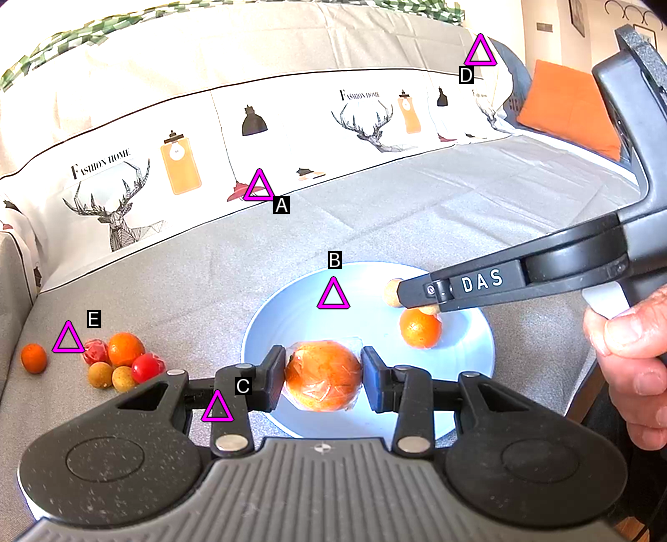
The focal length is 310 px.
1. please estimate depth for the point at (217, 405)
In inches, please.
About 2.9 inches.
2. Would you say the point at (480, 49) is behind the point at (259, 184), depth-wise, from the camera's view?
Yes.
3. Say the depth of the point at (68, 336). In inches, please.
About 11.3 inches.
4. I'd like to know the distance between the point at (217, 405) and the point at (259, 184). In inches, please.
About 22.5 inches.
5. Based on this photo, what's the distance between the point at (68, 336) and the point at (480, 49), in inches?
About 57.7 inches.
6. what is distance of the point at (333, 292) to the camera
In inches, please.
About 12.1 inches.
